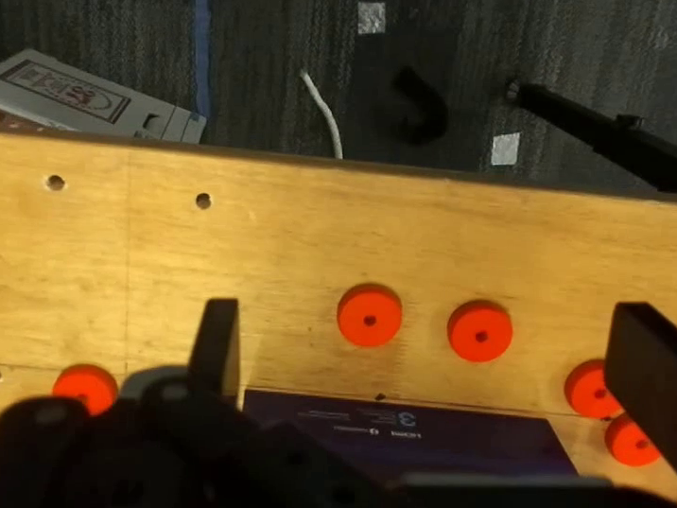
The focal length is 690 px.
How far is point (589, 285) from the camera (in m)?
0.397
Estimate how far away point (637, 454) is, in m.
0.427
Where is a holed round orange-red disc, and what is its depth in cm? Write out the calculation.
Position in the image: (367, 311)
Edge pixels: (338, 315), (401, 315)
Size in pixels = 401 − 338 = 63 px
Actual size ≈ 3.6 cm
Distance = focal length × actual size ÷ size in pixels = 690 × 3.6 ÷ 63 = 39.4 cm
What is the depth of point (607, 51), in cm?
120.7
